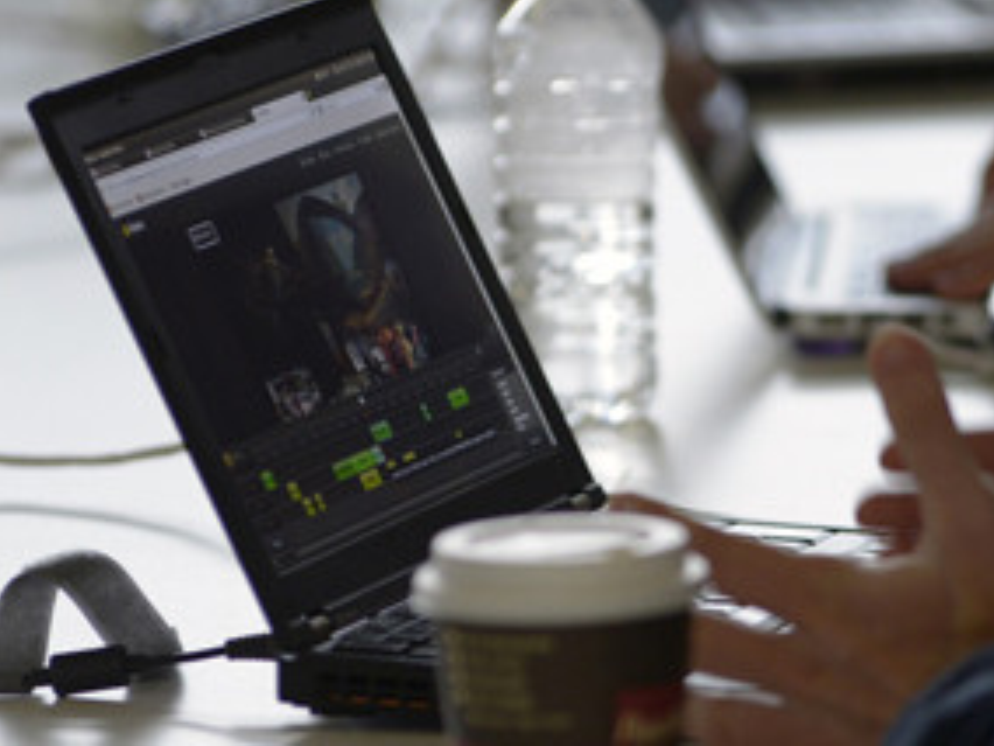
Looking at the laptop screen bezel at 169,369 and the plastic water bottle, the camera sits closer to the laptop screen bezel.
Between the spot at pixel 558,467 and the spot at pixel 593,260, the one that lies farther from the camera is the spot at pixel 593,260.
Seen from the camera, the black laptop at 313,323 lies at a depth of 1.34 m.
The distance between the camera and the spot at pixel 372,457 comes out to 1.34 m.
Measured in 3D, the distance from the black laptop at 313,323 to the plastic water bottle at 582,173 is 0.45 m.
The spot at pixel 411,239 has a depth from the camera of 1.38 m.
